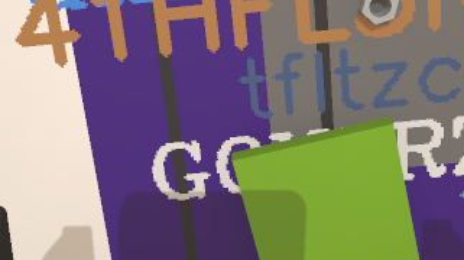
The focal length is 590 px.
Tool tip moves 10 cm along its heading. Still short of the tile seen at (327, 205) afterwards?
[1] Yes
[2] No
[2] No
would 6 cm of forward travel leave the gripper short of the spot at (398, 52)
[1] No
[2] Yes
[2] Yes
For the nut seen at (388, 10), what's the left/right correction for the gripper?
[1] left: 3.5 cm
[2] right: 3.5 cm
[2] right: 3.5 cm
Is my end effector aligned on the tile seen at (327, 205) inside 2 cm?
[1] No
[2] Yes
[1] No
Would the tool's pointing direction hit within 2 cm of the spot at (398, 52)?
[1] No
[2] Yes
[1] No
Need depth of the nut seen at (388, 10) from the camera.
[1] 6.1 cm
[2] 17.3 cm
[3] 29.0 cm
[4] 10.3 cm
[2] 17.3 cm
